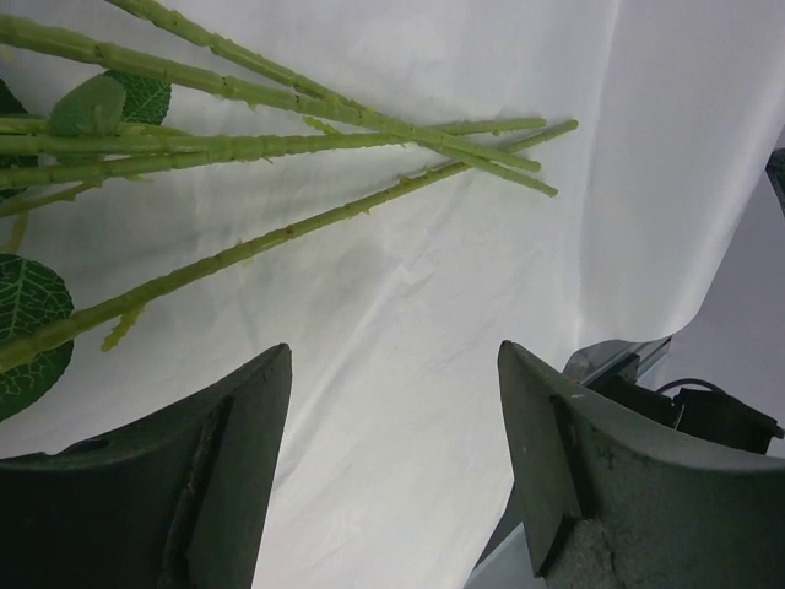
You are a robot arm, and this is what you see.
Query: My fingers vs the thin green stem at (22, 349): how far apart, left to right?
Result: left by 8.4 cm
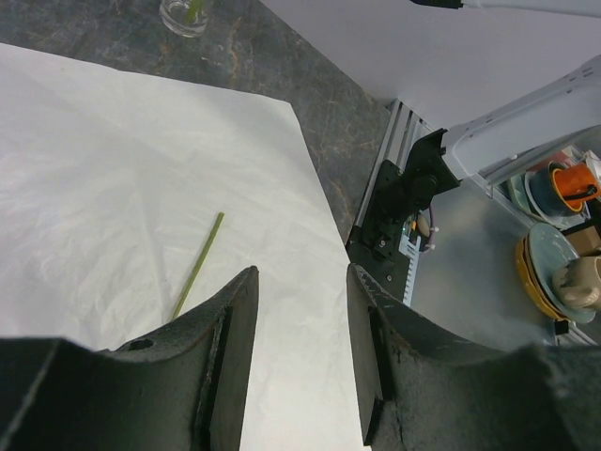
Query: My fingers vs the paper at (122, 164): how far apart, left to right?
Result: left by 20.3 cm
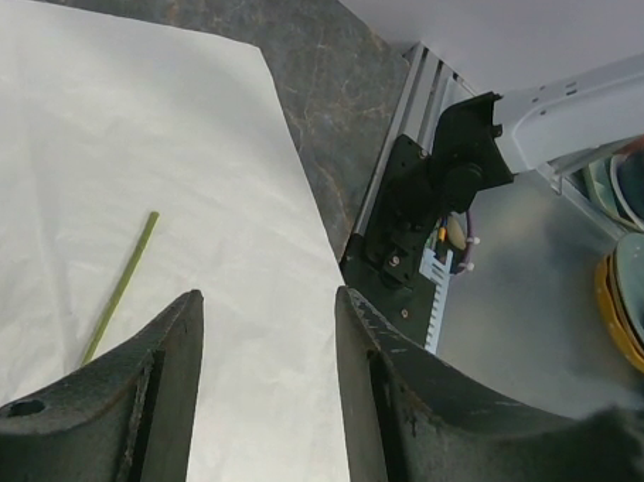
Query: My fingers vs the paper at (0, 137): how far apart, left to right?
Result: left by 20.0 cm
